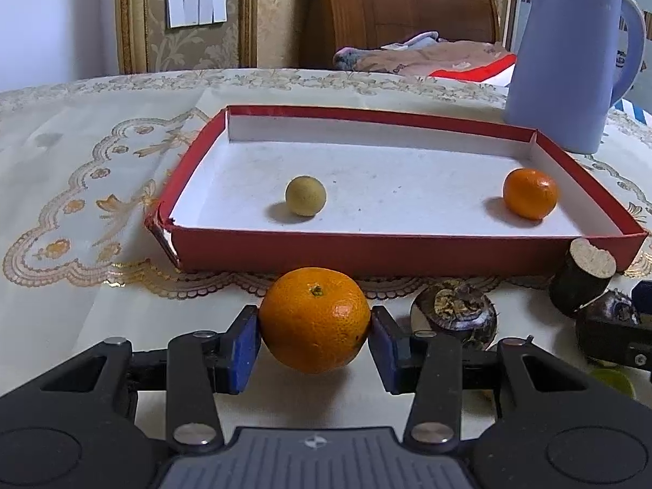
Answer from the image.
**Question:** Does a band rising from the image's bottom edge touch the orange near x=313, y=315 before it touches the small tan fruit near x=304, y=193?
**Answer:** yes

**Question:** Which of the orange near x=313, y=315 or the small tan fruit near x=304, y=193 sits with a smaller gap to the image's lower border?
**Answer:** the orange

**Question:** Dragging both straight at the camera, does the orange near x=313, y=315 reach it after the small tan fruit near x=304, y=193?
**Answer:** no

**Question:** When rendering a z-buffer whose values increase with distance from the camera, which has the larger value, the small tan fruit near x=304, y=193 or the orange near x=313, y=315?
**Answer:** the small tan fruit

